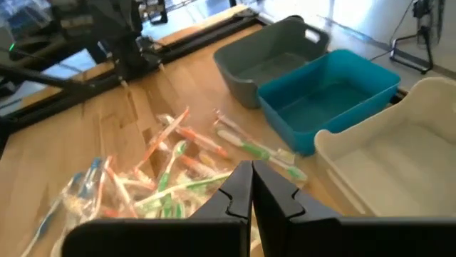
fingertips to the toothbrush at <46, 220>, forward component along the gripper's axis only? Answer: about 194 millimeters
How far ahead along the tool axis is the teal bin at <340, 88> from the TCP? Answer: about 328 millimeters
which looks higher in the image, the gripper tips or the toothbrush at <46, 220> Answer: the gripper tips
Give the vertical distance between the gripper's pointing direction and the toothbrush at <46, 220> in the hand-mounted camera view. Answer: 211 millimeters down
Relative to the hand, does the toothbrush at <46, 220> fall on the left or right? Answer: left
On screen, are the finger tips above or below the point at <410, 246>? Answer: above
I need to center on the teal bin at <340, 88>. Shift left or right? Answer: right
